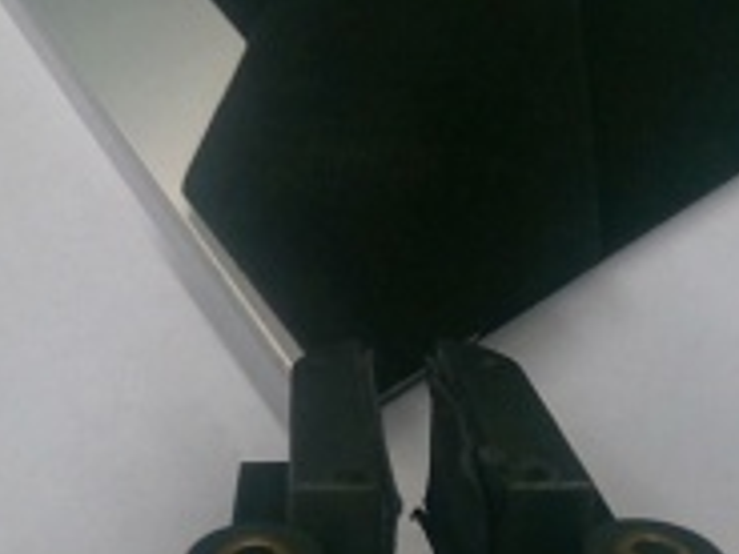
Operator: How much more distant than the spot at pixel (126, 367) is the spot at pixel (174, 2)? Use centimeters.
Robot: 3.6 centimetres
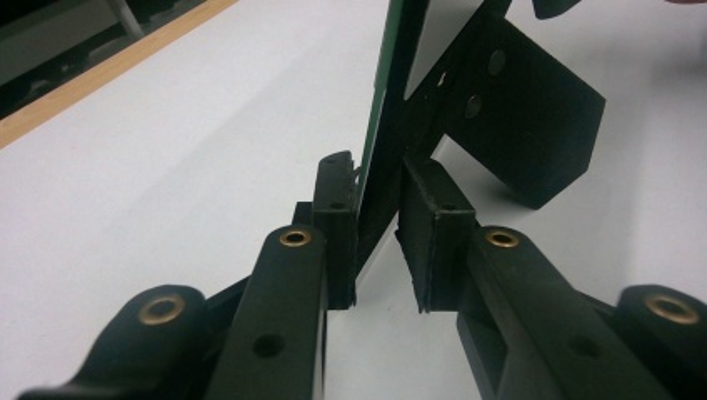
Operator: How much more distant than the spot at pixel (376, 192) is the spot at pixel (89, 220)? Use centimeters.
Robot: 11.8 centimetres
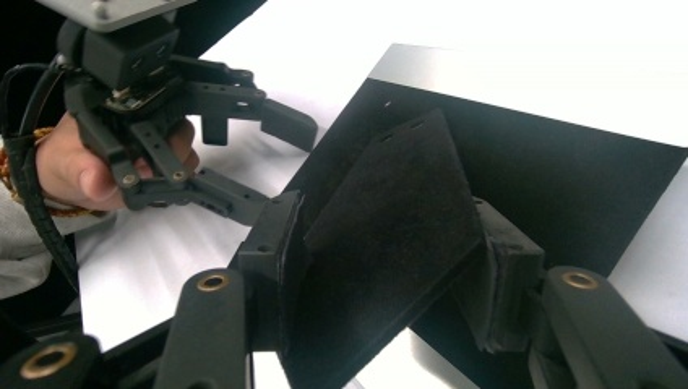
Operator: How much more distant than the spot at pixel (481, 151) is the spot at pixel (172, 154)? Use centimeters.
Robot: 4.0 centimetres
